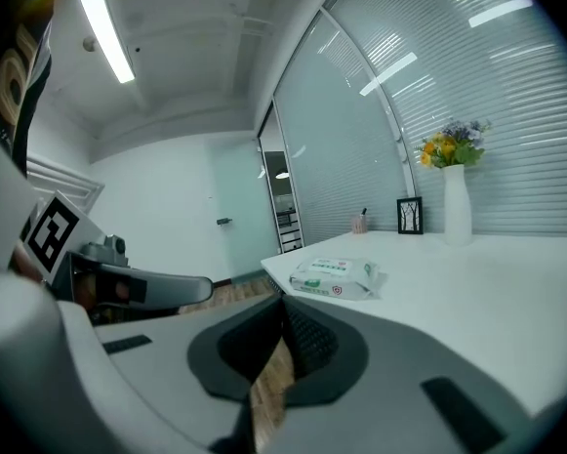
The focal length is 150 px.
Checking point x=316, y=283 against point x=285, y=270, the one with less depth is point x=316, y=283.
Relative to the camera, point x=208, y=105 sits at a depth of 2.03 m.
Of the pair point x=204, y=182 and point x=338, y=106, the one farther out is point x=204, y=182.
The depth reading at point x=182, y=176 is 1.93 m.
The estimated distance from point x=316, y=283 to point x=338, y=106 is 1.02 m.
